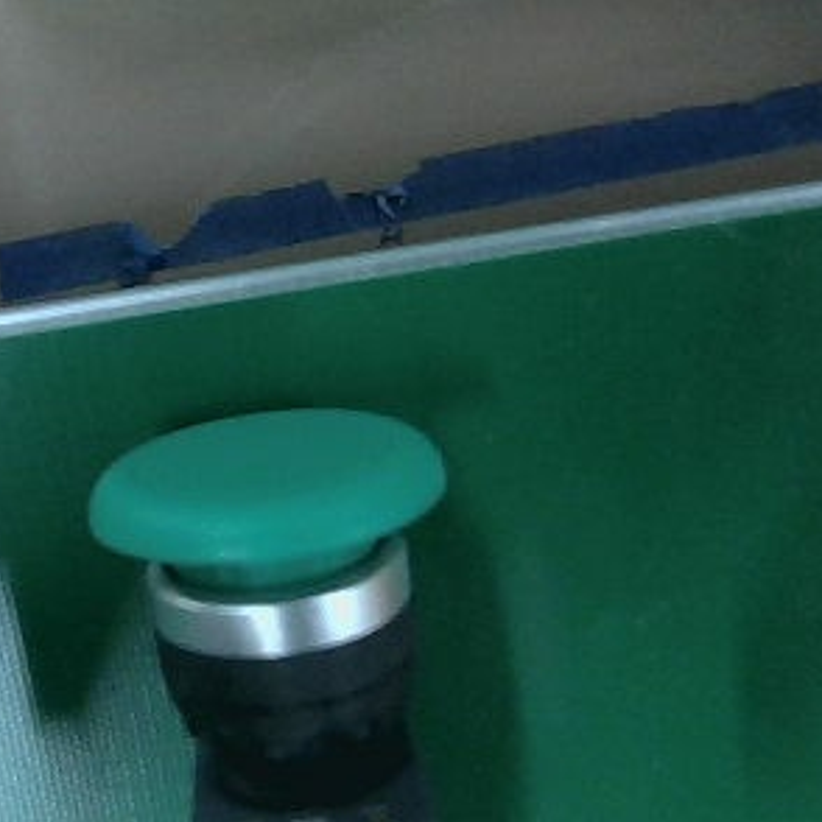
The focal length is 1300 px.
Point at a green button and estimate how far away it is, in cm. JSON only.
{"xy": [269, 499], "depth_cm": 14.9}
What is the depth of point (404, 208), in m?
0.223
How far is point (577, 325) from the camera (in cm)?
16.0
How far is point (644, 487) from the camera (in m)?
0.163
